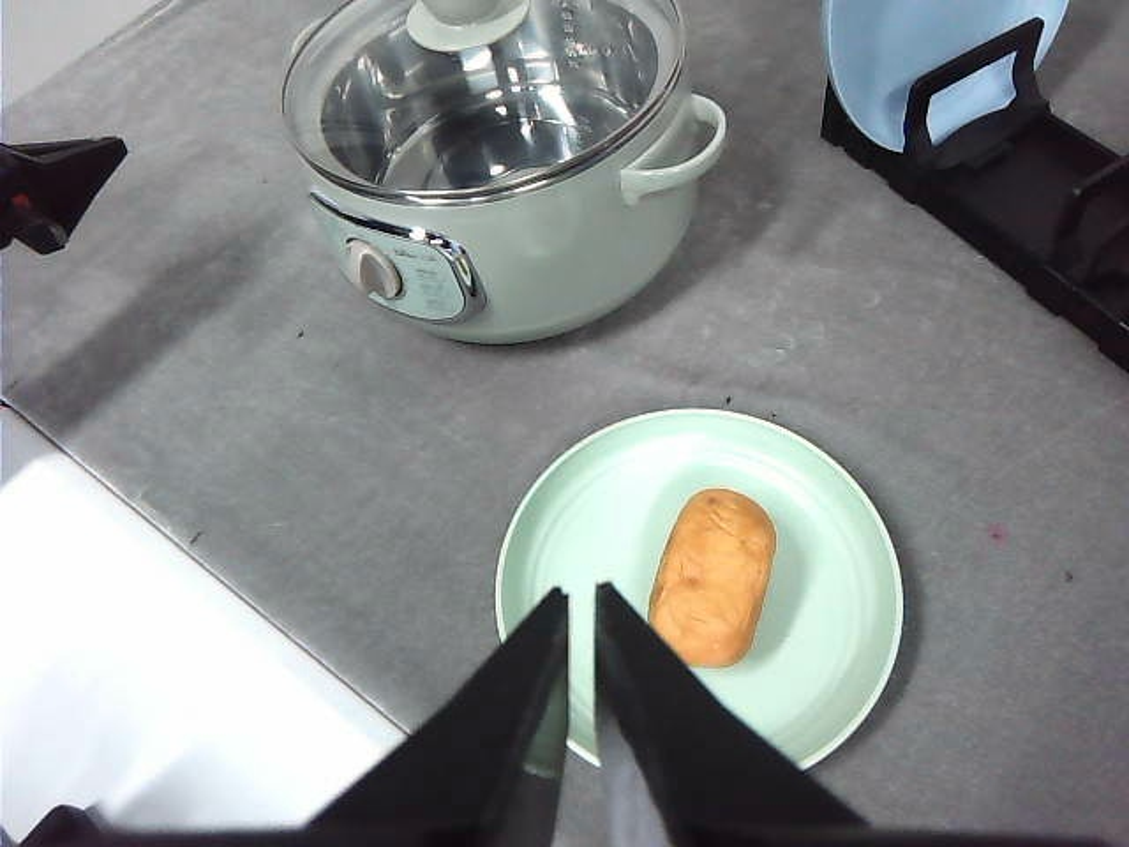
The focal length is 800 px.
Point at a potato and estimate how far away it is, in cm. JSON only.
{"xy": [715, 576], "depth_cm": 36.6}
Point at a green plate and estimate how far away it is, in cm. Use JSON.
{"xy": [583, 530], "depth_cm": 44.0}
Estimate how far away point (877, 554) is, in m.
0.398
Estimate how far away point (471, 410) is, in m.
0.503
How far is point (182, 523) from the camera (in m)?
0.488
